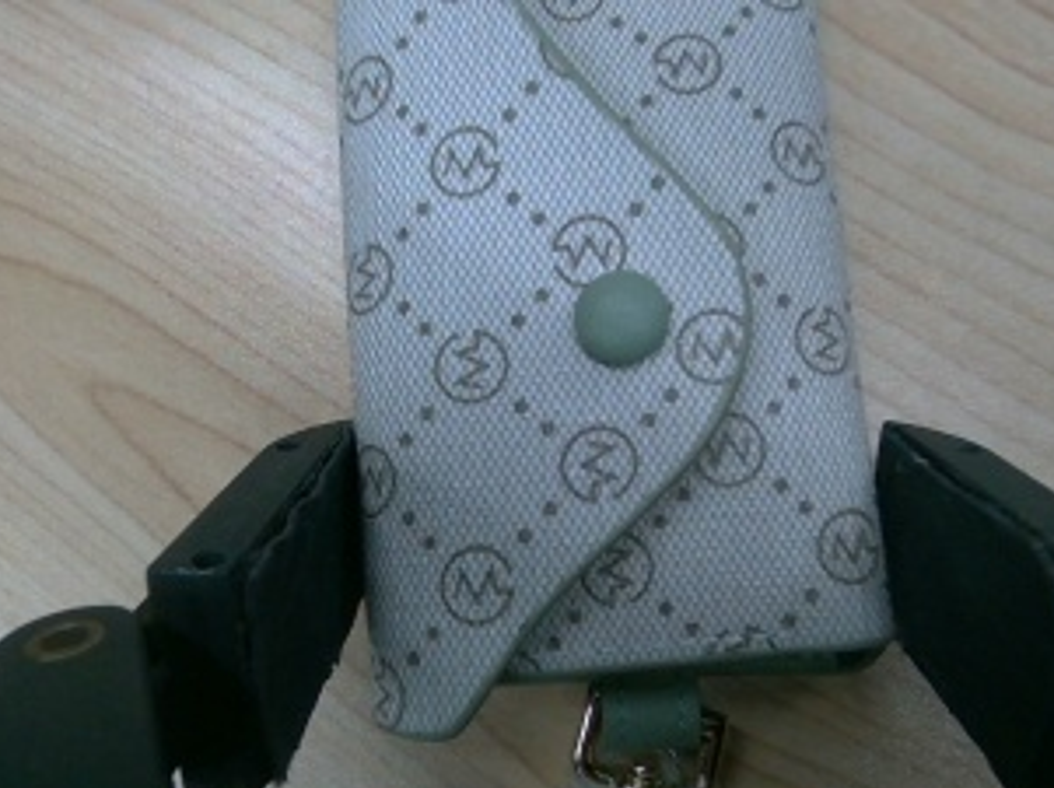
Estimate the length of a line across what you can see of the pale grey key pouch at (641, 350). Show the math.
True size ~ 5.3 cm
Opposite edges: (354, 372), (850, 335)
Apparent size = sqrt((850 - 354)**2 + (372 - 335)**2) = 497 px
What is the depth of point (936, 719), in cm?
10.3
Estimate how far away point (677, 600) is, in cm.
8.5
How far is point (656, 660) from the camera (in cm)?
8.7
